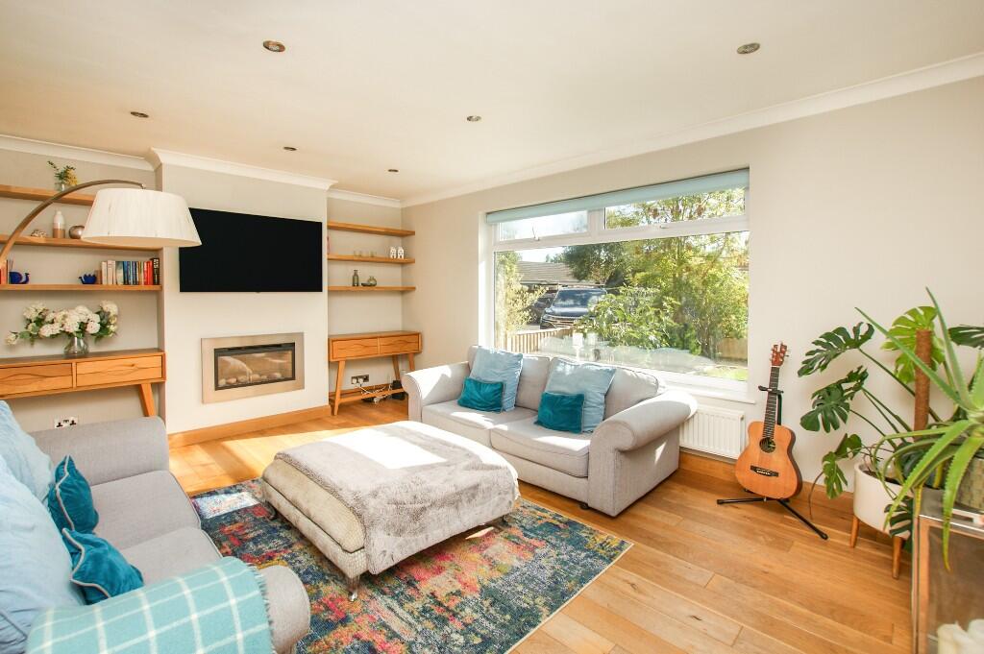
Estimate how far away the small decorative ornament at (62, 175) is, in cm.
339.9
